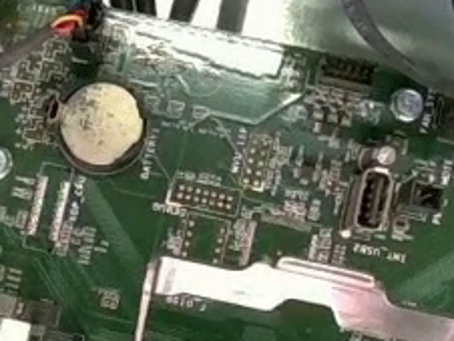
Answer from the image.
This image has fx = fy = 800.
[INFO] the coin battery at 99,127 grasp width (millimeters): 21
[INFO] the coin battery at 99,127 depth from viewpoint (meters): 0.19
